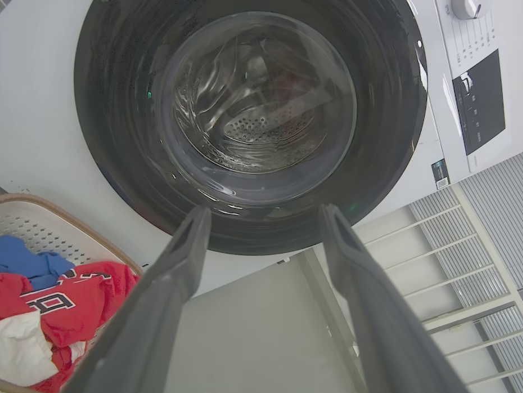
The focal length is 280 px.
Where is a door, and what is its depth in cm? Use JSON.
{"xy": [110, 113], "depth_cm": 38.3}
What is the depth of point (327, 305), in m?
1.915
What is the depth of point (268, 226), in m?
0.518
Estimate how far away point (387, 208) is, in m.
0.556
